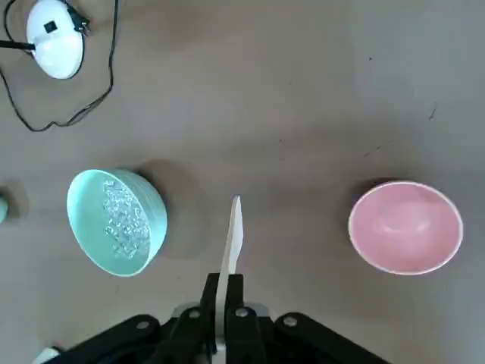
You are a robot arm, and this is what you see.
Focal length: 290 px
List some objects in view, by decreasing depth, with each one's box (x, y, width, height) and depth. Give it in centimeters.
1. mint green bowl: [0, 196, 8, 27]; 79.3 cm
2. mint green bowl: [67, 169, 100, 108]; 56.2 cm
3. white oval device: [27, 0, 57, 79]; 53.3 cm
4. pink bowl: [349, 181, 114, 94]; 38.2 cm

